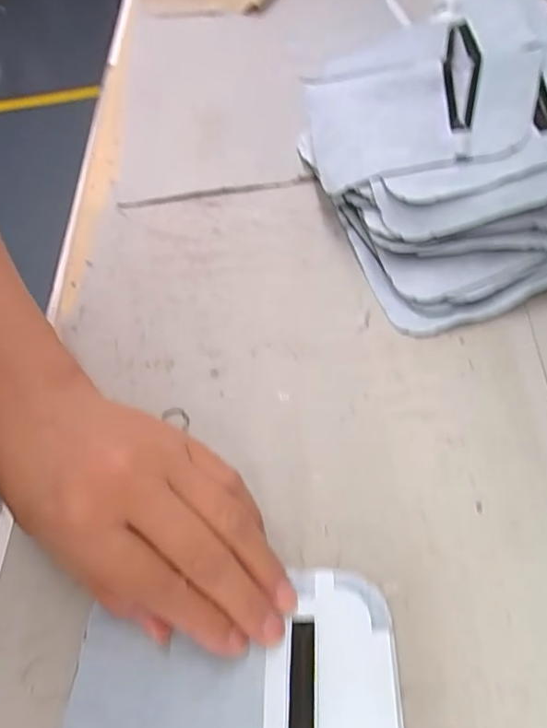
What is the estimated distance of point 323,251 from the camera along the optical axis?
0.337m

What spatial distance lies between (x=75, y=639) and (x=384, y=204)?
0.877 feet

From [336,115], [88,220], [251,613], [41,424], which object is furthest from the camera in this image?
[88,220]

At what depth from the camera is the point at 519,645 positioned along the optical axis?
19.8cm

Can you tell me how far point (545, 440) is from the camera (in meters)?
0.242

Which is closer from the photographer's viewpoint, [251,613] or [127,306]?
[251,613]

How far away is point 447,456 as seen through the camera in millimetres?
247

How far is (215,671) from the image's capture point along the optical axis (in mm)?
211

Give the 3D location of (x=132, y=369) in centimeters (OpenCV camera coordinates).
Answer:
(-7.9, 0.4, 30.2)

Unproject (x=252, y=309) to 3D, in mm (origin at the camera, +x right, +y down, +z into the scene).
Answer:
(-12, -34, 320)

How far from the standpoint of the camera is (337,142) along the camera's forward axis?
0.320m

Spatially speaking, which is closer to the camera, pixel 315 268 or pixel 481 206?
pixel 481 206

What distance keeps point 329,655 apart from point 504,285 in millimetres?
216

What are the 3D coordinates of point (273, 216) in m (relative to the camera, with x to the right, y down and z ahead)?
(0.001, -0.103, 0.362)

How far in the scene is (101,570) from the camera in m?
0.195

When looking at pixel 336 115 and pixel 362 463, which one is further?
pixel 336 115

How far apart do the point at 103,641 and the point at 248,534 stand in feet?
0.258

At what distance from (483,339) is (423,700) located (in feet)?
0.594

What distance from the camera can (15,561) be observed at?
0.792ft

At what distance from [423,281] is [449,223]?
3.5cm

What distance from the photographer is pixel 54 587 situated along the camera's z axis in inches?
9.30

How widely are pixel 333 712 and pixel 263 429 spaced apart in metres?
0.128

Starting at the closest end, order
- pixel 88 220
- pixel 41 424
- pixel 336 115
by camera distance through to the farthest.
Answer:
1. pixel 41 424
2. pixel 336 115
3. pixel 88 220
